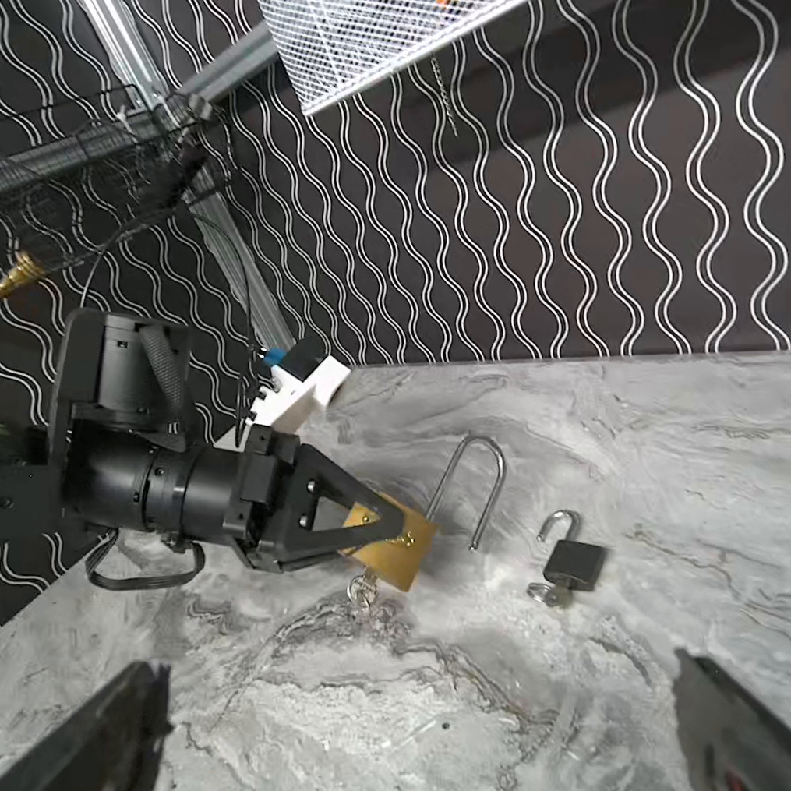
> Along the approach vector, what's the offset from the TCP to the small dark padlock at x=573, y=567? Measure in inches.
7 in
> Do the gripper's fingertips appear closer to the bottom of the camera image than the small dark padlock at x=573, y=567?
yes
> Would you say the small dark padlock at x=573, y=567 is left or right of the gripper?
right
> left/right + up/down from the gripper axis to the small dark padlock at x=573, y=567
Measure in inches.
right: 4 in; down: 6 in
